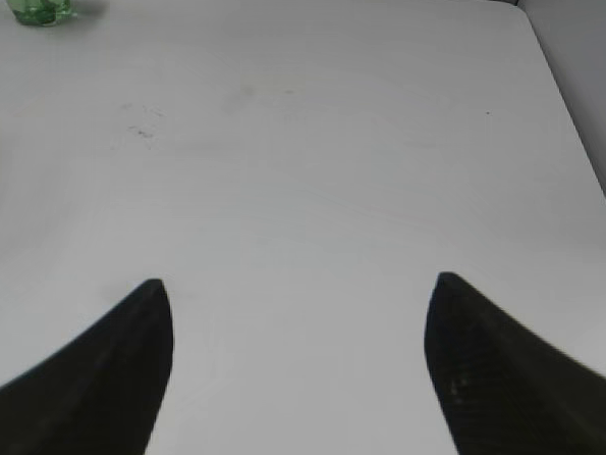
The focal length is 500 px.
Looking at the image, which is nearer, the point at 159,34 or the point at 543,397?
the point at 543,397

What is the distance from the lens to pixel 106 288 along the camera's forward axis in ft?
1.12

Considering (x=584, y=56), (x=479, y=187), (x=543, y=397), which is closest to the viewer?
(x=543, y=397)

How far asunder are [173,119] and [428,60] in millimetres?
276

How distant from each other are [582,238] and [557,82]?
23.0 cm

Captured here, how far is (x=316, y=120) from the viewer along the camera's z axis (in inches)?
18.11

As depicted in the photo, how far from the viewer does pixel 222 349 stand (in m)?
0.32

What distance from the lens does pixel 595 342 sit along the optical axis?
33.9 centimetres

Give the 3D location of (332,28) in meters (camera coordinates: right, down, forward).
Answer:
(0.033, -0.224, 0.558)

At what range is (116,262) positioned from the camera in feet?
1.16

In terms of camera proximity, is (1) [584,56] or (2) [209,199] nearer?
(2) [209,199]

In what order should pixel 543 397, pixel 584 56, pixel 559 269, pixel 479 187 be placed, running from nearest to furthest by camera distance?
pixel 543 397 < pixel 559 269 < pixel 479 187 < pixel 584 56

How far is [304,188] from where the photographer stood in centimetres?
40.7

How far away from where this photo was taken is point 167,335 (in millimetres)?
117

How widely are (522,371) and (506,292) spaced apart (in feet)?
0.99

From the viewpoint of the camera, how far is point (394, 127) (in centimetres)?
46.2

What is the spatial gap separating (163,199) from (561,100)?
39.8cm

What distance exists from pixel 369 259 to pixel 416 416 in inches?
4.40

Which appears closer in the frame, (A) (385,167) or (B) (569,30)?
(A) (385,167)

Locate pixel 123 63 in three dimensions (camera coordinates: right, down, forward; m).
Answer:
(-0.176, -0.161, 0.492)

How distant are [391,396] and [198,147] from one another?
0.25m

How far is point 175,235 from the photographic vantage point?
370 mm

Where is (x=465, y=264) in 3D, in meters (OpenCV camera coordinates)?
(0.120, 0.027, 0.370)
